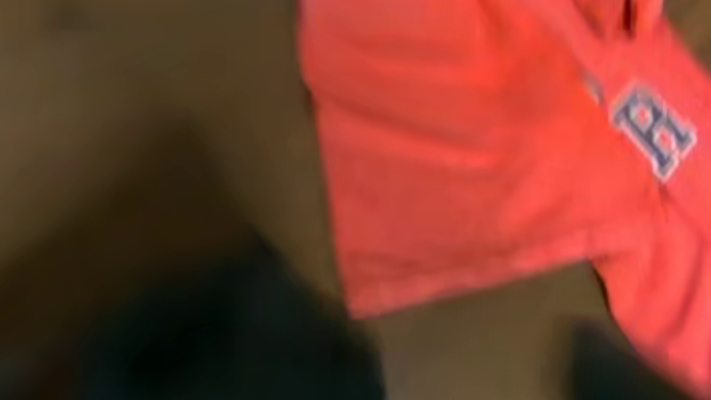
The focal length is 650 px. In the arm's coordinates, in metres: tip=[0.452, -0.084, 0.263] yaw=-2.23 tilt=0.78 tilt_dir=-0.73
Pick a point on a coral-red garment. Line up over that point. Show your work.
Coral-red garment: pixel (541, 145)
Going straight down, the gripper lands at: (278, 367)
Error right in the image: about 0.156 m
Error up in the image: about 0.126 m
Image right, in the arm's axes = (cos(yaw), sin(yaw)) = (cos(-2.23), sin(-2.23)) = (-0.612, -0.790)
Image up, in the arm's axes = (-sin(yaw), cos(yaw)) = (0.790, -0.612)
Move = error right * image right + error up * image up = 0.156 * (-0.612, -0.790) + 0.126 * (0.790, -0.612) = (0.004, -0.200) m
New position = tip + move = (0.452, -0.084) + (0.004, -0.200) = (0.456, -0.284) m
Distance to move = sqrt(0.004^2 + (-0.200)^2) = 0.200 m
Already lined up (within 0.02 m)? 0.200 >= 0.02, so no
